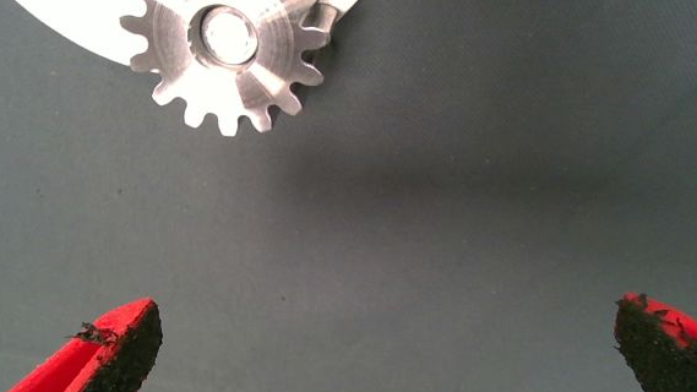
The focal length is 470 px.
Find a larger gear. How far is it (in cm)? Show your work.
Position in the image: (226, 38)
Edges: (148, 42), (332, 21)
Apparent size = √((332 − 148)² + (42 − 21)²) = 185 px
Real size ≈ 4.9 cm
Distance from the camera = focal length × real size / apparent size = 470 × 4.9 / 185 = 12.4 cm
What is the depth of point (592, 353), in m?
0.211
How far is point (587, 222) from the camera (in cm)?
17.6
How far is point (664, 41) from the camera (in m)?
0.140
